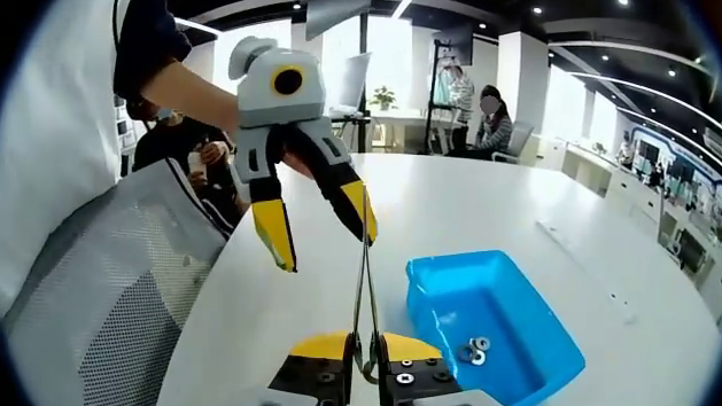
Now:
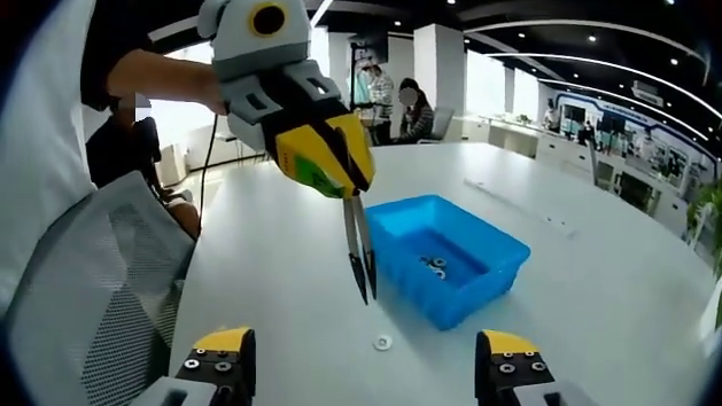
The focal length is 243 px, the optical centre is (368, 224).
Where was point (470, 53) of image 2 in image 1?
[553, 68]
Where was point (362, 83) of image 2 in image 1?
[443, 82]
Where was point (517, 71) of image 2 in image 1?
[597, 95]
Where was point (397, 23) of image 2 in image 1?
[482, 26]
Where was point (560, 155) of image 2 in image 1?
[631, 197]
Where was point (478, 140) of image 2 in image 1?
[552, 165]
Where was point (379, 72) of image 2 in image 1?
[460, 74]
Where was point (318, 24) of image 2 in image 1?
[401, 17]
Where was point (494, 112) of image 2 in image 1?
[571, 135]
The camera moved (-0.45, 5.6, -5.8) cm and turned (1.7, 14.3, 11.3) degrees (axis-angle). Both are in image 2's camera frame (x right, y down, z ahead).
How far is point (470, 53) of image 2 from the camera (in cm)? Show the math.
In image 1: (553, 68)
Lens distortion: too large to triangulate
Depth by eye ≈ 369.0 cm
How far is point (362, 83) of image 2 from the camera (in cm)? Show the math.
In image 1: (443, 82)
Lens distortion: too large to triangulate
Depth by eye ≈ 178.1 cm
